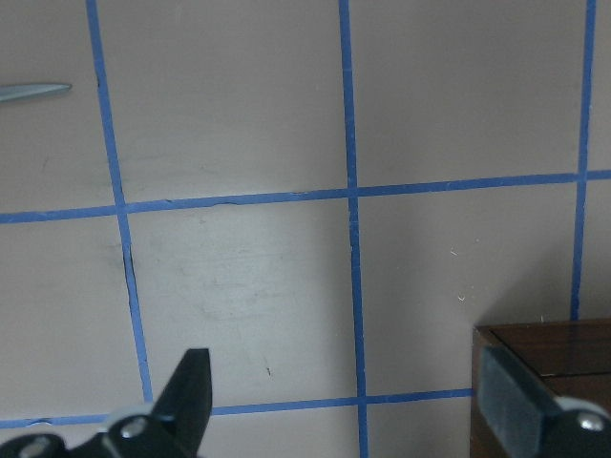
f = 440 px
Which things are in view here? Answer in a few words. tiles, gripper fingers, brown wooden object, thin pointed object
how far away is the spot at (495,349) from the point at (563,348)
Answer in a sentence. They're about 37.7cm apart.
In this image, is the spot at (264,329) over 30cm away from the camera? yes
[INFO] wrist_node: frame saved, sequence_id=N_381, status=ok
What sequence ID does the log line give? N_381
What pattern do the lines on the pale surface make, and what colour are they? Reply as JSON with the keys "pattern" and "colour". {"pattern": "grid", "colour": "blue"}
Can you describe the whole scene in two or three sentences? The camera looks down on a pale grey tiled surface divided by blue lines. Two dark gripper fingers reach in from the bottom corners, and a brown wooden object sits at the lower right. The tip of a thin, pale, pointed object pokes in from the left edge.
